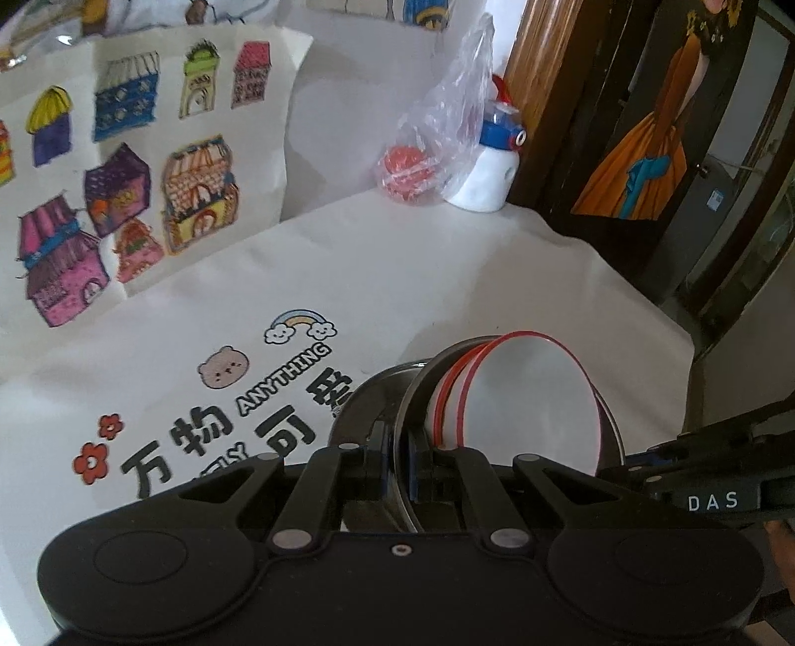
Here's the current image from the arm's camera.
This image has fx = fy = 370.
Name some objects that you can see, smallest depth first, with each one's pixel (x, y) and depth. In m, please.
- white red-rimmed bowl: [447, 422]; 0.134 m
- white red-rimmed bowl: [435, 418]; 0.138 m
- white red-rimmed bowl: [524, 391]; 0.170 m
- clear plastic bag: [434, 150]; 0.411 m
- round red object: [405, 184]; 0.445 m
- white blue-lidded bottle: [486, 189]; 0.468 m
- orange dress woman painting: [636, 180]; 0.834 m

